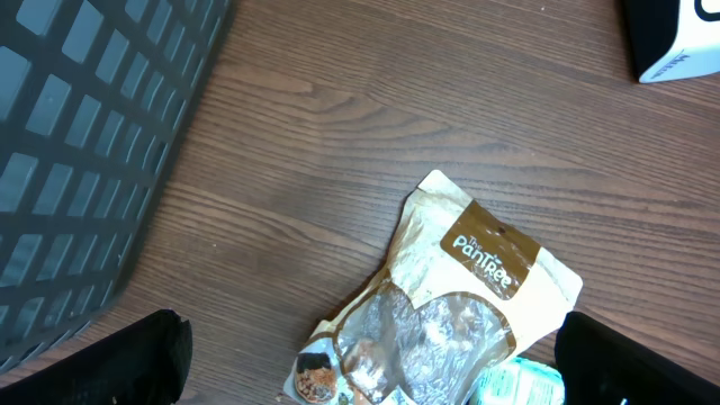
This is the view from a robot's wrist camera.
Could you work out how far sideways the hand must move to line up with the snack pouch seen at (470,291)?
A) right by 8.6 cm B) left by 8.6 cm
Answer: A) right by 8.6 cm
how far do the fingers have to go forward to get to the snack pouch seen at (470,291)
A) 3.3 cm B) 7.2 cm C) 15.6 cm D) 33.8 cm
Answer: C) 15.6 cm
